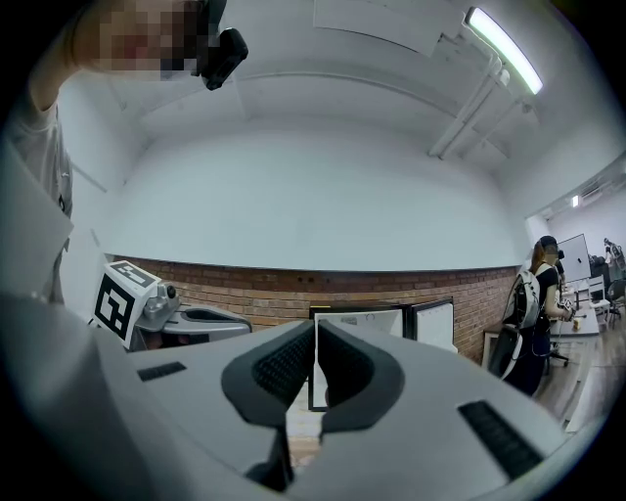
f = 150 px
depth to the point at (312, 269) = 876 mm
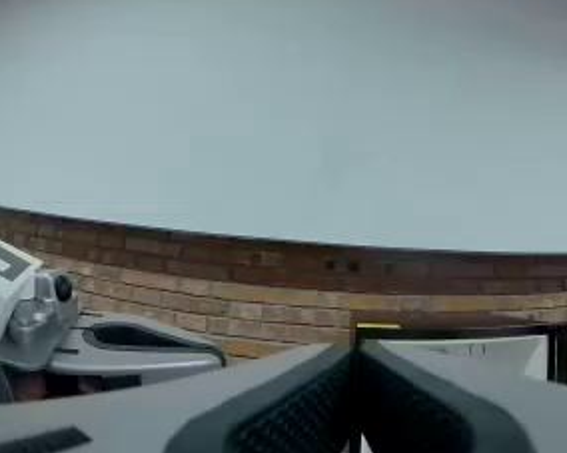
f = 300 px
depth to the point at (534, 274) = 836 mm
